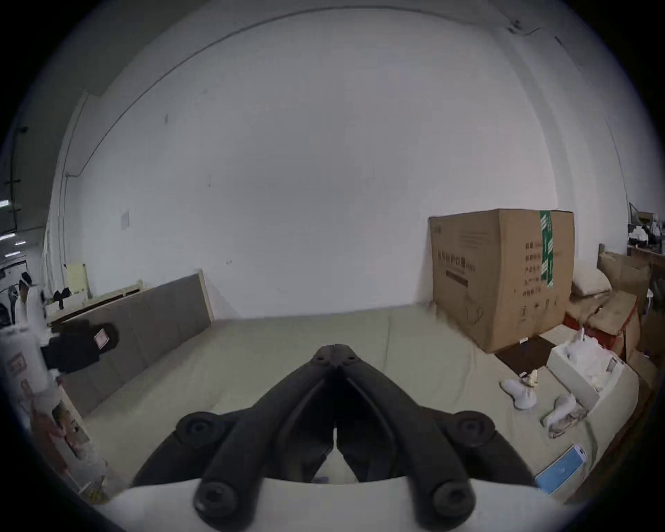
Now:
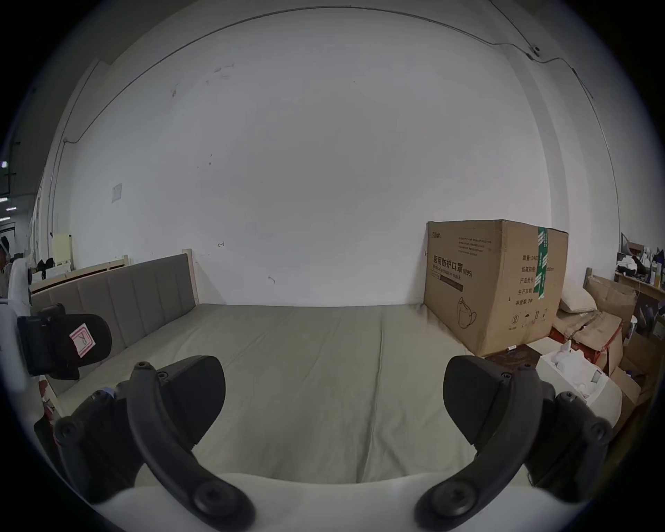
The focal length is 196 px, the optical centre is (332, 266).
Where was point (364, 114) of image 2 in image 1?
[351, 117]
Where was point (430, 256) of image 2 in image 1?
[435, 252]
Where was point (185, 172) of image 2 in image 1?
[187, 196]
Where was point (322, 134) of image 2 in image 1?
[313, 143]
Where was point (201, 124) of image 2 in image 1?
[196, 148]
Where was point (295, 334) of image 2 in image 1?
[305, 342]
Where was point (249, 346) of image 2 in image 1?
[261, 357]
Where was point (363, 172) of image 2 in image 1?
[357, 176]
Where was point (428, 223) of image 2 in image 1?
[430, 219]
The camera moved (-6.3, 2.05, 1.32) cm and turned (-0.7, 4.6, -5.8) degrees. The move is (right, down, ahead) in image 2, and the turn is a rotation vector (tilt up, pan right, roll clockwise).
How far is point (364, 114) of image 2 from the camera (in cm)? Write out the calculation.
In image 1: (351, 117)
Lens distortion: too large to triangulate
Depth ≈ 93.7 cm
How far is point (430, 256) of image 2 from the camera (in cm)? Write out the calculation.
In image 1: (435, 252)
Lens distortion: too large to triangulate
Depth ≈ 105.4 cm
